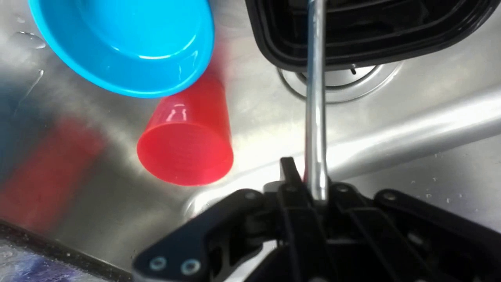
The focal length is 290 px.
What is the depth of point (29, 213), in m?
0.23
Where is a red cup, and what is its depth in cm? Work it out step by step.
Location: (185, 152)
Opposite edges: (177, 93), (189, 186)
Size in pixels = sqrt((189 - 177)^2 + (186 - 93)^2) = 94 px
Real size ≈ 8.3 cm
Depth = focal length * real size / size in pixels = 290 * 8.3 / 94 = 25.6 cm
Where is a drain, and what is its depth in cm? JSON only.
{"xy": [350, 83], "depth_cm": 28.2}
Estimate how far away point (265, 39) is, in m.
0.20
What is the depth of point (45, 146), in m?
0.26
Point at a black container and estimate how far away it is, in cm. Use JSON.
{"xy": [381, 31], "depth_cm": 20.6}
